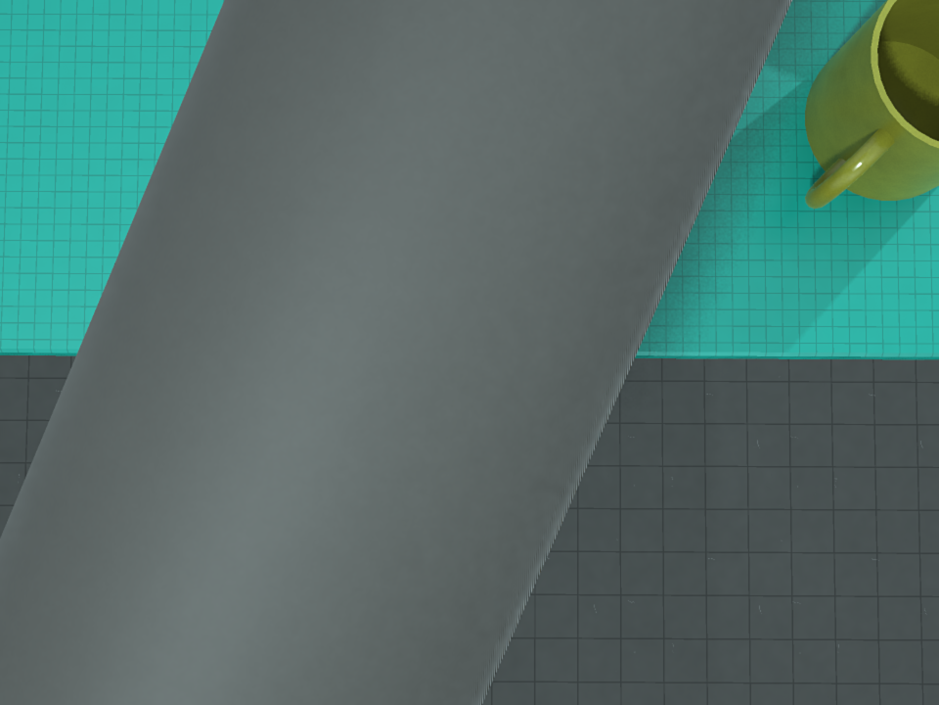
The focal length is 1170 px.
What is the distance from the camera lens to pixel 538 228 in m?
0.155

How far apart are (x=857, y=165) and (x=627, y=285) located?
41.4cm

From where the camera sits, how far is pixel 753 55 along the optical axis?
0.171 metres

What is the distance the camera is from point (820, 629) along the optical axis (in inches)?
60.29

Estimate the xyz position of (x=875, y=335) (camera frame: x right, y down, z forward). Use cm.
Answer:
(21.9, -0.9, 62.7)

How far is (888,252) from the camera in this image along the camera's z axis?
0.630 meters

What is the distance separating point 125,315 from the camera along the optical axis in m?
0.166

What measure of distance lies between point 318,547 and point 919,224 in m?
0.554

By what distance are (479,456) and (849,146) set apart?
483 mm

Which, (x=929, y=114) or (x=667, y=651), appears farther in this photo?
(x=667, y=651)

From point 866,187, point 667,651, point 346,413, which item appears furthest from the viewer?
point 667,651

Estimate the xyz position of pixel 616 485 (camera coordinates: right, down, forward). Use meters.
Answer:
(0.195, 0.176, 1.545)

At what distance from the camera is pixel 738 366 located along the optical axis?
1556 millimetres

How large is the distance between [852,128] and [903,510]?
109.1cm

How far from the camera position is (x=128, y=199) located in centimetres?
63.3

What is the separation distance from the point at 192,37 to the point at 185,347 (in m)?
0.525

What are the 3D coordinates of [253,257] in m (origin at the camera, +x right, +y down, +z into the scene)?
(-0.029, -0.013, 0.154)

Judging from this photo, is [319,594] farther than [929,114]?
No

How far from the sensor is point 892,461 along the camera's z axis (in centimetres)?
154.6

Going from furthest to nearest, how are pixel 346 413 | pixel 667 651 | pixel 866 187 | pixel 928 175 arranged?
pixel 667 651, pixel 866 187, pixel 928 175, pixel 346 413

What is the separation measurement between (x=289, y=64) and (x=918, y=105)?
1.817 feet

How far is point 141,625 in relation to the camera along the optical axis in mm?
154

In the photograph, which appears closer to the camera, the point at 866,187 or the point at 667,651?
the point at 866,187
